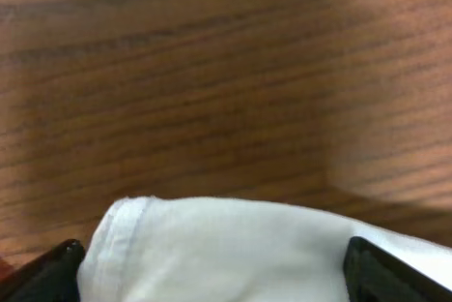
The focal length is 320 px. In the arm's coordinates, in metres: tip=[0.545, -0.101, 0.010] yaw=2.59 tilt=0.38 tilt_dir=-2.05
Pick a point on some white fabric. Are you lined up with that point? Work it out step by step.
White fabric: at (192, 256)
Where the gripper would land: (206, 250)
Offset right in the image ≈ -0.003 m
Offset up in the image ≈ -0.002 m
Image right, in the arm's axes = (cos(yaw), sin(yaw)) = (cos(2.59), sin(2.59)) = (-0.852, 0.524)
Image up, in the arm's axes = (-sin(yaw), cos(yaw)) = (-0.524, -0.852)
Move = offset right * image right + offset up * image up = -0.003 * (-0.852, 0.524) + (-0.002) * (-0.524, -0.852) = (0.004, 0.000) m
Target = tip + move = (0.545, -0.101) + (0.004, 0.000) = (0.549, -0.101) m
Length of the move = sqrt(0.004^2 + 0.000^2) = 0.004 m
Lined up (within 0.02 m)? 0.004 < 0.02, so yes
